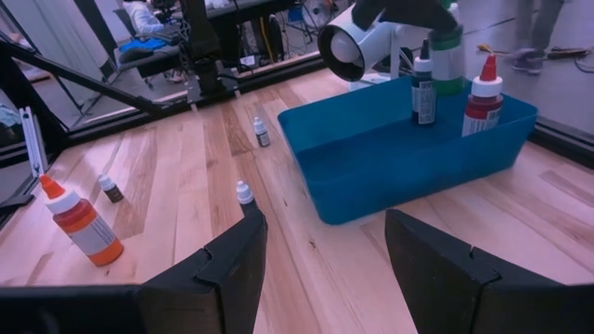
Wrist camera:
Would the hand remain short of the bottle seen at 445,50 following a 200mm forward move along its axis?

yes

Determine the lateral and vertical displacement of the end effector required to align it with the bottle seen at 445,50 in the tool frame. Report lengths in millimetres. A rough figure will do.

right: 148mm and up: 62mm

